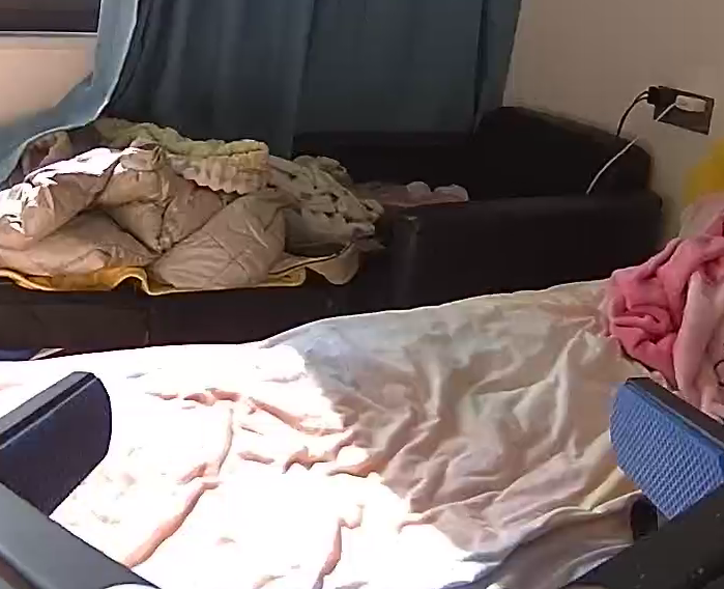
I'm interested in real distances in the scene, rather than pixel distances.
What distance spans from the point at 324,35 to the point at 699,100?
37.10 inches

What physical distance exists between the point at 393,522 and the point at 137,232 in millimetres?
905

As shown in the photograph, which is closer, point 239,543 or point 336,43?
point 239,543

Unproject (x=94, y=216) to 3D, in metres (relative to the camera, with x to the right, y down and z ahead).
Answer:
(-0.483, -0.134, 1.341)

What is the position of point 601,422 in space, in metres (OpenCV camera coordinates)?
(0.256, 0.142, 0.804)

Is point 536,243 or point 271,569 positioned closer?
point 271,569

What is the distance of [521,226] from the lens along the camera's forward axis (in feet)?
4.84

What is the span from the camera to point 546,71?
2085 mm

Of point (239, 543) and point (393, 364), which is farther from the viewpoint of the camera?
point (393, 364)

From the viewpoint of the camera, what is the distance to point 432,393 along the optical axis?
81.4cm

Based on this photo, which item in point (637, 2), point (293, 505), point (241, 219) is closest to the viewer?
point (293, 505)

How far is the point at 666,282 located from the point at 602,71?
1.12 metres

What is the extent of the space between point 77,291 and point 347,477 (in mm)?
805

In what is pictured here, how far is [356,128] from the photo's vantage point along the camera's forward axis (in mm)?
2056

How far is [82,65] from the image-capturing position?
1.67m

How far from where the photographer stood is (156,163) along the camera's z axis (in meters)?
1.34

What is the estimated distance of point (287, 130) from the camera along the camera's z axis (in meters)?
1.89

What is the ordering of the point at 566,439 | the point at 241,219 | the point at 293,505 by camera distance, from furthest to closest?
the point at 241,219 > the point at 566,439 > the point at 293,505

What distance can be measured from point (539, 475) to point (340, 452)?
0.19m

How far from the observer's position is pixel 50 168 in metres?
1.28

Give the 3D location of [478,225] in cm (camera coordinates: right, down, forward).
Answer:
(21.6, -12.6, 143.2)

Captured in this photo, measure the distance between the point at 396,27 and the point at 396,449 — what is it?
1525 mm

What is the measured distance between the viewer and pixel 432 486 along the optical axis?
0.69 metres
